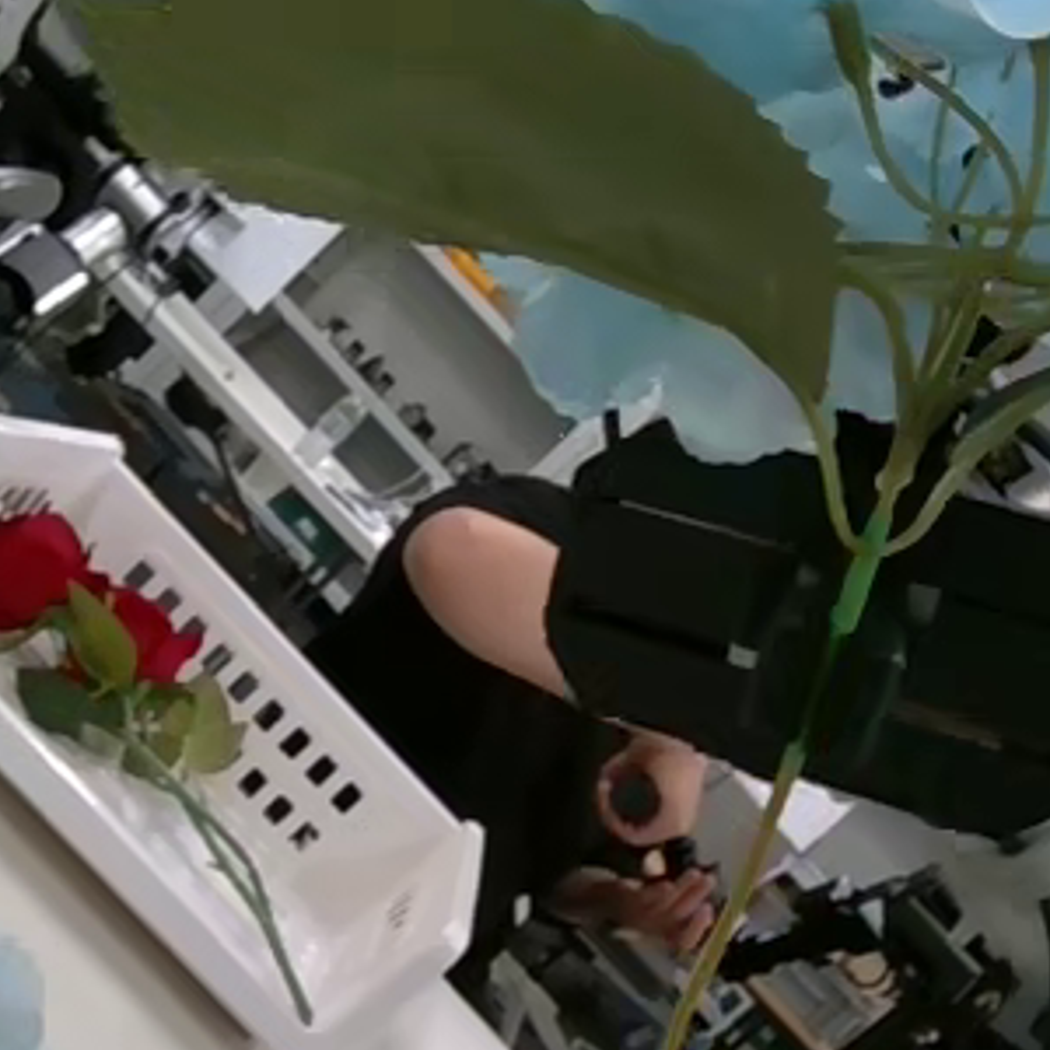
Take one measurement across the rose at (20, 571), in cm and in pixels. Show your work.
Physical size ≈ 5.9 cm
Opposite edges: (13, 519), (27, 623)
Size in the image = √((27 - 13)² + (623 - 519)²) = 105 px
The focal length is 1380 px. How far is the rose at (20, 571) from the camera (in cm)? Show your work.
Depth = focal length × physical size / size in the image = 1380 × 5.9 / 105 = 77.5 cm
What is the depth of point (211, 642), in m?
0.91
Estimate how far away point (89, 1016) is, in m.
0.60
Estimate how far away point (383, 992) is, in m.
0.69
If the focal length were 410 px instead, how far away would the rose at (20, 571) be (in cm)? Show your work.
Depth = focal length × physical size / size in the image = 410 × 5.9 / 105 = 23.0 cm
